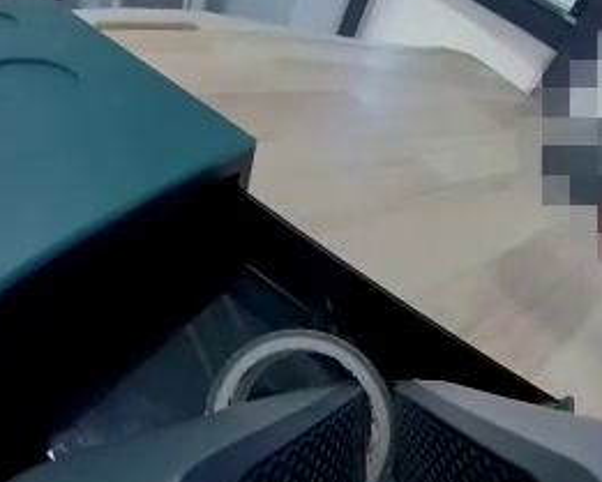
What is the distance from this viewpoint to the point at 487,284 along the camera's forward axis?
0.712 feet

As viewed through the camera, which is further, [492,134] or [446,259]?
[492,134]

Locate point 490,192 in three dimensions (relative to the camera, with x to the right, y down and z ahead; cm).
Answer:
(17.8, -4.5, 29.6)

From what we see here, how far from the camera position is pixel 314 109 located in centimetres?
31.5

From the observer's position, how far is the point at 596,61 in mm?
662

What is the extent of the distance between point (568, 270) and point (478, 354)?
202mm

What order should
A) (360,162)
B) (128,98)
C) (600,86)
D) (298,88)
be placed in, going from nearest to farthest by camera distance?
(128,98), (360,162), (298,88), (600,86)

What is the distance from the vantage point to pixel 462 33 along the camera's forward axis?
1.00 metres

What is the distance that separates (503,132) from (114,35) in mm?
493

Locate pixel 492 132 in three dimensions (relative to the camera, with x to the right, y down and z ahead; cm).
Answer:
(24.8, -14.4, 39.7)

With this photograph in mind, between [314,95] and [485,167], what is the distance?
19.5 cm

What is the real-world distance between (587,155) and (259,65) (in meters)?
0.33

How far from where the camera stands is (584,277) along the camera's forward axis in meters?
0.24

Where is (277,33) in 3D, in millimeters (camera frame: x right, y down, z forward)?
(-40, -276, 427)

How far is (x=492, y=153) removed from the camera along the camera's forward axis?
35.5cm

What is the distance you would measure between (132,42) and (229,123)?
0.899 feet

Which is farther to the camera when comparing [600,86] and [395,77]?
[600,86]

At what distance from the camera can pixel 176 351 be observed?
0.503 feet

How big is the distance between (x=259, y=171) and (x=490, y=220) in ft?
0.64

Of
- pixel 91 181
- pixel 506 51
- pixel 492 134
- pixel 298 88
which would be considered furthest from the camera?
pixel 506 51

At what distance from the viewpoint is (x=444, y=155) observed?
0.32 m

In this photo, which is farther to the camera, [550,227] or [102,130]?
[550,227]

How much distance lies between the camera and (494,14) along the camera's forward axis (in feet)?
2.85
